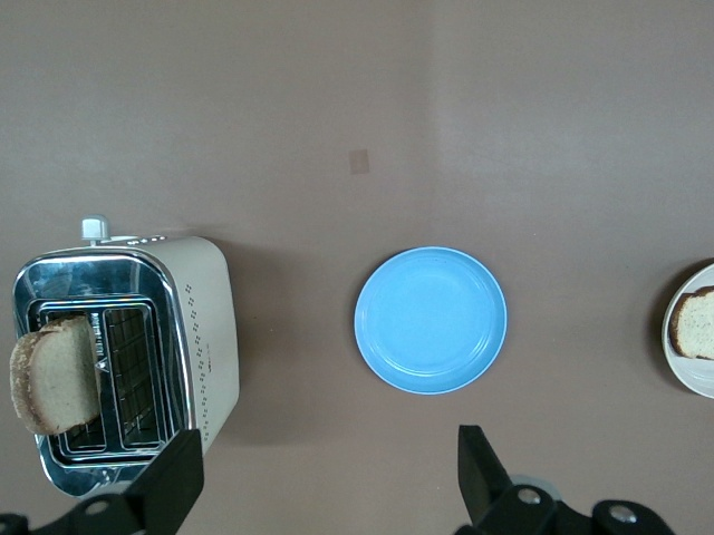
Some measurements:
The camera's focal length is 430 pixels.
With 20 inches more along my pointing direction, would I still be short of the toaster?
no

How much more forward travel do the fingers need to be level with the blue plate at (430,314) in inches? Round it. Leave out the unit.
16

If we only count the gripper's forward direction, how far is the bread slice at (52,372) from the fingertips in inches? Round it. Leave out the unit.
8

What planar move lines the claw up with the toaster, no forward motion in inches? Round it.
7 left, then 1 up

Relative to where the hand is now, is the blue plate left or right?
right

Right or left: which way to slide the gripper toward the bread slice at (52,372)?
left

